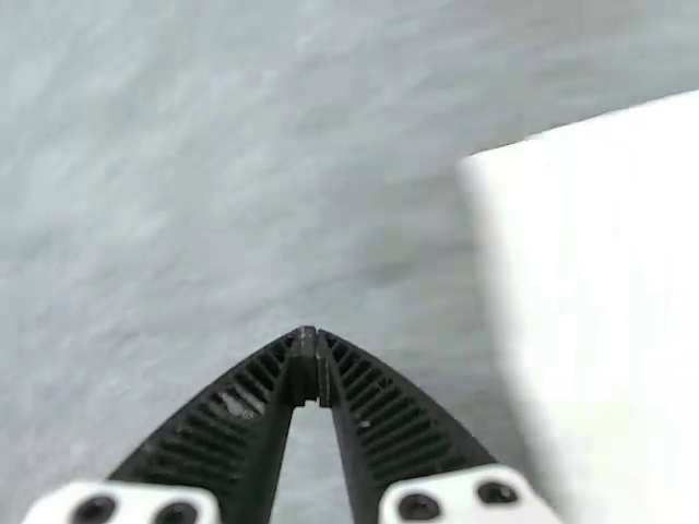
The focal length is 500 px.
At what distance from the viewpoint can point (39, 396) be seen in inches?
6.93

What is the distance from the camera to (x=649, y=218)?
18.5 centimetres

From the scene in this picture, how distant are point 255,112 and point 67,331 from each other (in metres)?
0.101

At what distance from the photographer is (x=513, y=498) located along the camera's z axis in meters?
0.074

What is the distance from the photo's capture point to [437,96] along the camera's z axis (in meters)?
0.179

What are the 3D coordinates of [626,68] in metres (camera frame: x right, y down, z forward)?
(0.105, -0.069, 0.182)

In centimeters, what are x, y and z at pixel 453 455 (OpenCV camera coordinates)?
(1.9, 3.3, 8.4)

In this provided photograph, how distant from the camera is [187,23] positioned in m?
0.173

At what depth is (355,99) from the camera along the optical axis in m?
0.177

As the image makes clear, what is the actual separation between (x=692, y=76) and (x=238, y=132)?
16.9cm

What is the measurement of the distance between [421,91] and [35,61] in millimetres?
134

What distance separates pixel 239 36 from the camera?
17.4 cm

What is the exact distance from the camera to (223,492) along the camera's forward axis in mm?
78

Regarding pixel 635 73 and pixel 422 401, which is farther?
pixel 635 73

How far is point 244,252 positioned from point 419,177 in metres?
0.069

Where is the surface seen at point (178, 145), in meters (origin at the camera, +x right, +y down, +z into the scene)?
(-0.056, -0.039, 0.175)

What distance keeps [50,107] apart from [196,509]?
155mm

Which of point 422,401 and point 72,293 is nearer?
point 422,401

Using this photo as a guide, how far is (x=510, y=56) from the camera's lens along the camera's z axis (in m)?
0.179

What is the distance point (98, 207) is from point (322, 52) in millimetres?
95

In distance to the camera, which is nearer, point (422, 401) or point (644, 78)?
point (422, 401)
